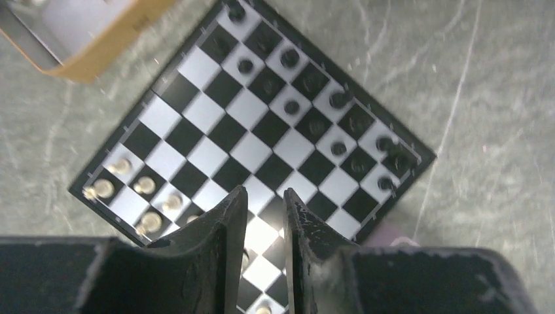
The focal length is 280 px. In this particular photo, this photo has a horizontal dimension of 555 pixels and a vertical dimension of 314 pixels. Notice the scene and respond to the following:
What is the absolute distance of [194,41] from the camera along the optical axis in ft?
0.928

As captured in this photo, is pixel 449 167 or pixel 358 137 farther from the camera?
pixel 449 167

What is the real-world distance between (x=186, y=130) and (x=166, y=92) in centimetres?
4.3

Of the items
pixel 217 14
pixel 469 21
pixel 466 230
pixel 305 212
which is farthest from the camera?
pixel 466 230

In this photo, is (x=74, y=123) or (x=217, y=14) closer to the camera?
(x=217, y=14)

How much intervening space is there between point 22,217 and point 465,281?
42.3cm

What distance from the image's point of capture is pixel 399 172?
30.1cm

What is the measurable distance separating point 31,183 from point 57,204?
37mm

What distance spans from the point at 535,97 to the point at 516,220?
0.142 metres

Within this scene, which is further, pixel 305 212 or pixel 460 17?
pixel 460 17

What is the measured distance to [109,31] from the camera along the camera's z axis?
0.250 m

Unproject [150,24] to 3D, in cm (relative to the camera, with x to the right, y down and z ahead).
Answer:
(-13.1, -13.9, 29.0)

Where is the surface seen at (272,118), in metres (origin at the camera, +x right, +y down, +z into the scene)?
(-0.004, -0.042, 0.292)

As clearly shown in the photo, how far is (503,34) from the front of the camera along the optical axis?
0.995 ft

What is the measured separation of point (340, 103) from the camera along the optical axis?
0.288 m

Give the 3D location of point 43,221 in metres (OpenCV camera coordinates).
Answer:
(-0.265, 0.071, 0.317)

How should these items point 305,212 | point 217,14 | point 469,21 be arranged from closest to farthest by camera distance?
1. point 305,212
2. point 217,14
3. point 469,21

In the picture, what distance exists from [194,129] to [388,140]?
0.202 metres

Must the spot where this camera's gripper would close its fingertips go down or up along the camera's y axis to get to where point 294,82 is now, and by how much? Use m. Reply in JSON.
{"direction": "up", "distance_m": 0.095}

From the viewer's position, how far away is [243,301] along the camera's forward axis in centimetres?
31.4

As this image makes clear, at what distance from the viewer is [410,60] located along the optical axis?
0.305m

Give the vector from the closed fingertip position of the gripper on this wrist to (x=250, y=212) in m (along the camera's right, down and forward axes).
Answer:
(-0.022, 0.040, 0.153)

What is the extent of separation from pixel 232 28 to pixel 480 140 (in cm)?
29.7

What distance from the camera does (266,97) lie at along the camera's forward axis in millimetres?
289

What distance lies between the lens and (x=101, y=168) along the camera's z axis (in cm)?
29.4

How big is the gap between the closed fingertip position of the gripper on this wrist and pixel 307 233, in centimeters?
6.6

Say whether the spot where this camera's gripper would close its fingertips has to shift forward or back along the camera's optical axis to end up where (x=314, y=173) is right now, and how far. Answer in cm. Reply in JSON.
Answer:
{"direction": "forward", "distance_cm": 15.0}
